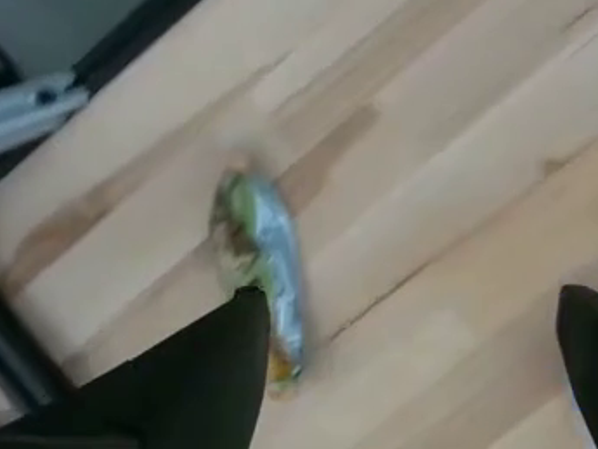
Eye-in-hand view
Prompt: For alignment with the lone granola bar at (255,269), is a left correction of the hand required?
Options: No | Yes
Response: Yes

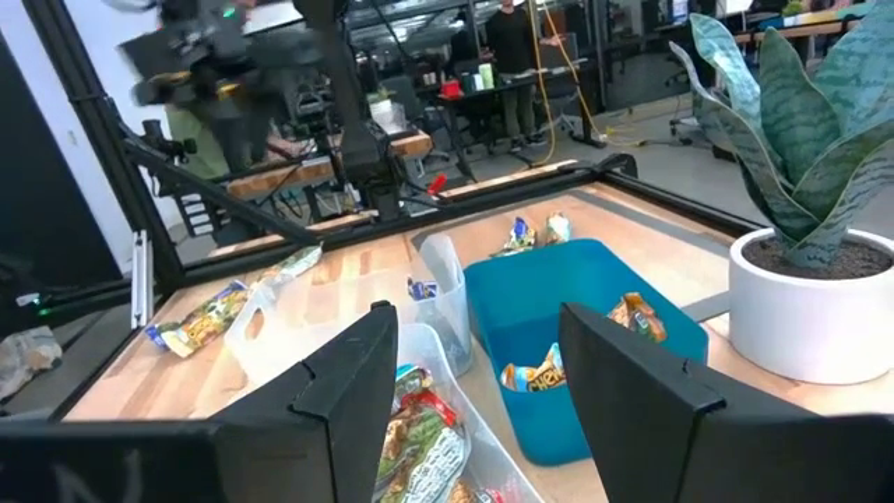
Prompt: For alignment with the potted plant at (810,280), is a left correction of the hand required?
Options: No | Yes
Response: No

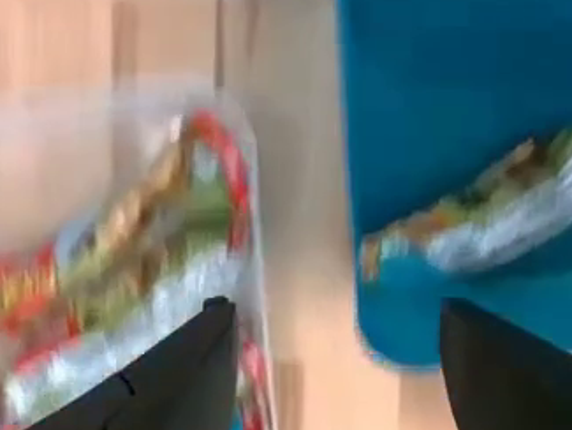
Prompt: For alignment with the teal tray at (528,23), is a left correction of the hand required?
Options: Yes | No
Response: No

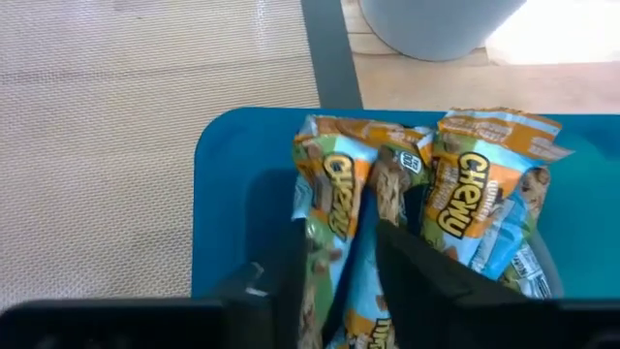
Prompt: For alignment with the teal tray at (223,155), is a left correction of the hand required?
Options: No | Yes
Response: Yes

